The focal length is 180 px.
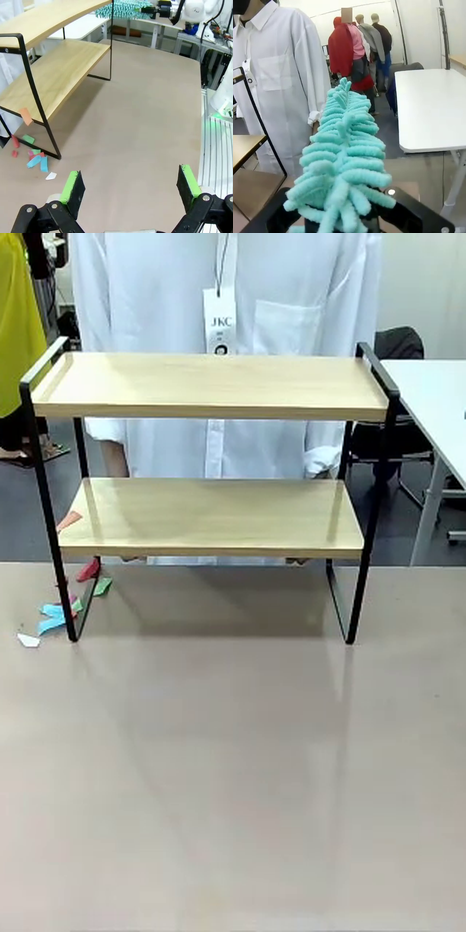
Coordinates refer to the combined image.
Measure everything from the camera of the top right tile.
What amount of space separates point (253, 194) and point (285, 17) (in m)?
0.628

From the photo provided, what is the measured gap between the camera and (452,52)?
2.887 meters

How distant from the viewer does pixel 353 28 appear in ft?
6.902

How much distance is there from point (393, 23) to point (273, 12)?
5.121m

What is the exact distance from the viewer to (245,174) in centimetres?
55.7

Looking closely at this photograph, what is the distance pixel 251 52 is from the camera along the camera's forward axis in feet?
1.873

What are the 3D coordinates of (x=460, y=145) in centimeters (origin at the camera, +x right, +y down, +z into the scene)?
(37.8, 9.4, 50.2)

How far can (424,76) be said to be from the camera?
1.256 m

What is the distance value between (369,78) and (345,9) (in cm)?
103.0

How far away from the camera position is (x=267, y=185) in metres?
0.493

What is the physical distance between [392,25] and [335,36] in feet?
11.270

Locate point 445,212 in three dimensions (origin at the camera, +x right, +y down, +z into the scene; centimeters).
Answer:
(51.6, 49.8, 72.2)

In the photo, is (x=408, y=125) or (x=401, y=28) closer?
(x=408, y=125)

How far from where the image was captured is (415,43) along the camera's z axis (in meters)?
3.162

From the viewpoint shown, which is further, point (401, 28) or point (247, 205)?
point (401, 28)

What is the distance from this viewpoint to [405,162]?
63.79 inches

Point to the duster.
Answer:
[345,155]

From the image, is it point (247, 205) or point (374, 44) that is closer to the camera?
point (247, 205)
